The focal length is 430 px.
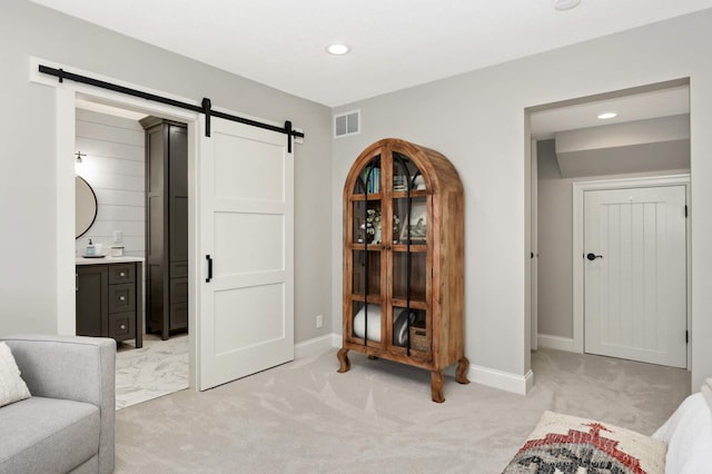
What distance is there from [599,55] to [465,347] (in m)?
2.26

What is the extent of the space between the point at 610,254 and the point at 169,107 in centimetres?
403

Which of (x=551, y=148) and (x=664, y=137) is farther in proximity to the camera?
(x=551, y=148)

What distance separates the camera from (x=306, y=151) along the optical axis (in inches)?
157

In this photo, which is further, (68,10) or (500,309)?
(500,309)

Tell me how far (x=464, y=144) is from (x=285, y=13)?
167 cm

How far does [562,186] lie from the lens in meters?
4.35

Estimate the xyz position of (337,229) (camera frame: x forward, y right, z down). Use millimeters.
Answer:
(4234, -182, -72)

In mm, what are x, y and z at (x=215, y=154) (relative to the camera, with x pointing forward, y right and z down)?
(3223, -1060, -624)

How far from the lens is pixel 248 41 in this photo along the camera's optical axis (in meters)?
2.81

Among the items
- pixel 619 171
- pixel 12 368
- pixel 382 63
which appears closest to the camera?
pixel 12 368

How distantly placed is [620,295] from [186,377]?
397cm

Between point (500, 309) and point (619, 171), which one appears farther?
point (619, 171)

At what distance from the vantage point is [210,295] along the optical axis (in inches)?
126

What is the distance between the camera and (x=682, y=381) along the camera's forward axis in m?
3.37

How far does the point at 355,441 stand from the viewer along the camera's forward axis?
241 cm

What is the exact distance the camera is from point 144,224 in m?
4.92

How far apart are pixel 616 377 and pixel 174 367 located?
146 inches

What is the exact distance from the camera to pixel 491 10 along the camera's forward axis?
7.92ft

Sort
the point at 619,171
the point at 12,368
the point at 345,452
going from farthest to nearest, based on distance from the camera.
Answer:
the point at 619,171, the point at 345,452, the point at 12,368

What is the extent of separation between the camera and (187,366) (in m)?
3.78

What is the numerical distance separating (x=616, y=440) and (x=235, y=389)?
2502 millimetres

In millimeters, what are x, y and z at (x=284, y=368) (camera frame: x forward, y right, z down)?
(3645, -611, 1123)
